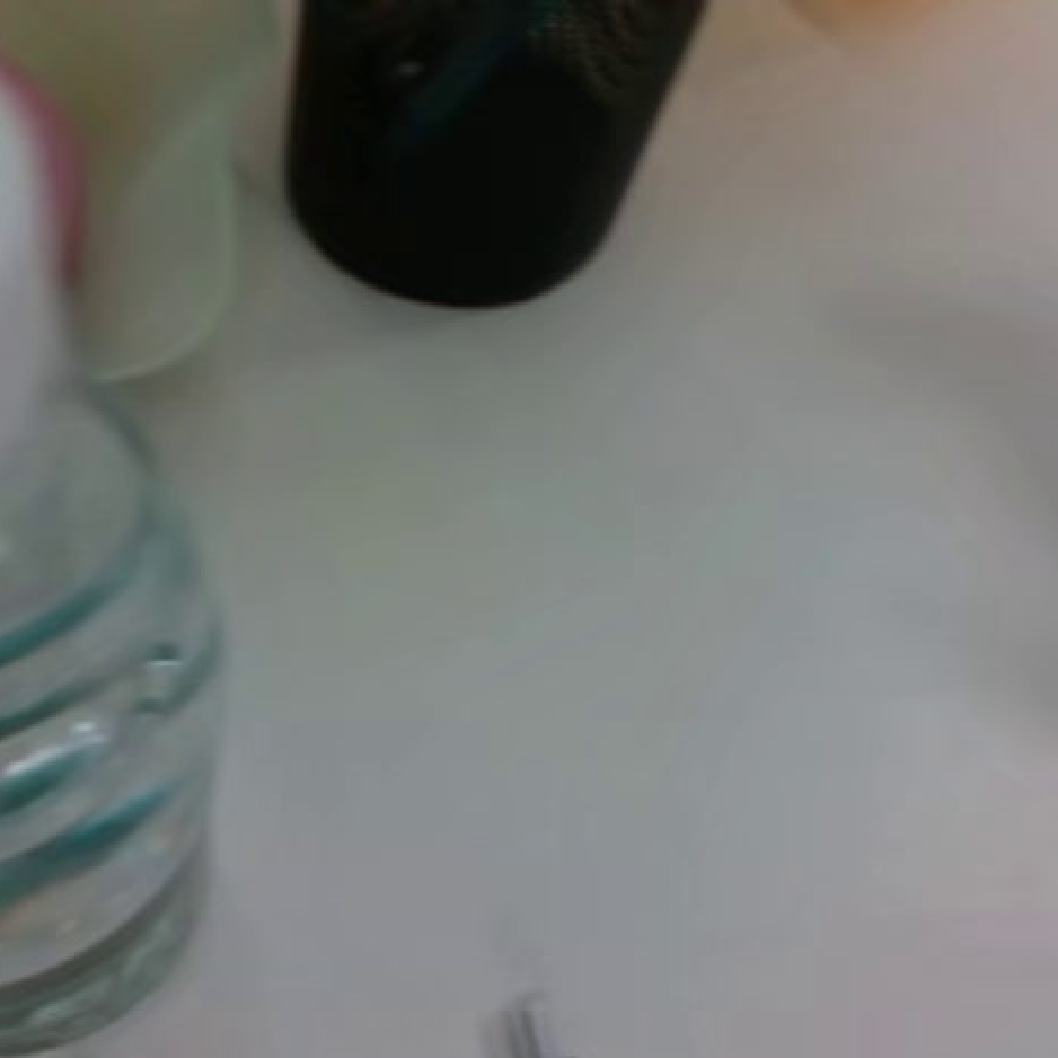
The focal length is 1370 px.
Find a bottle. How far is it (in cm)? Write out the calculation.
Position in the image: (468, 134)
Edges: (289, 153), (639, 153)
Apparent size = 639 − 289 = 350 px
Actual size ≈ 7.2 cm
Distance from the camera = focal length × actual size ÷ apparent size = 1370 × 7.2 ÷ 350 = 28.2 cm
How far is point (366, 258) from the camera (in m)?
0.292
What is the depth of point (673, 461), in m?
0.286
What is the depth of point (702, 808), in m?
0.252
